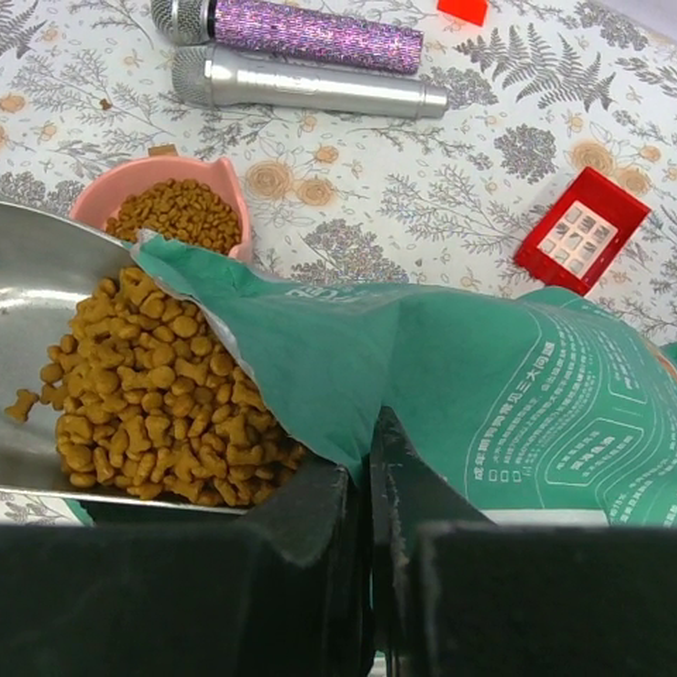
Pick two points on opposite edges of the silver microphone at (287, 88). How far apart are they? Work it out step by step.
Real size ≈ 22.9 cm
Edge pixels: (173, 69), (441, 114)
Size in pixels = √((441 - 173)² + (114 - 69)²) = 272 px
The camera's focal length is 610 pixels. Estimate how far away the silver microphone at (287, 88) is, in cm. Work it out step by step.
Depth = focal length · real size / size in pixels = 610 · 22.9 / 272 = 51.4 cm
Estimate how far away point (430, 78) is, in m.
0.57
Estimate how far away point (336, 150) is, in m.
0.53
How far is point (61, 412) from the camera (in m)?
0.19
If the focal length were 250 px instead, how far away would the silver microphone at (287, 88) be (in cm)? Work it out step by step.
Depth = focal length · real size / size in pixels = 250 · 22.9 / 272 = 21.0 cm
